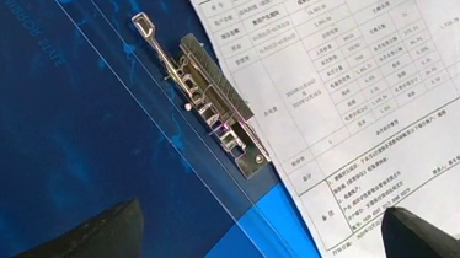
- How far to the side of the end effector does the blue folder lie? Reply in plain English.
- Laterally, the blue folder lies away from the gripper tips by 148 mm to the left.
- Where does the sheet seen at <356, 52> sit, left or right, with respect to the gripper? Reply in plain English.
- Relative to the end effector, the sheet seen at <356, 52> falls on the right.
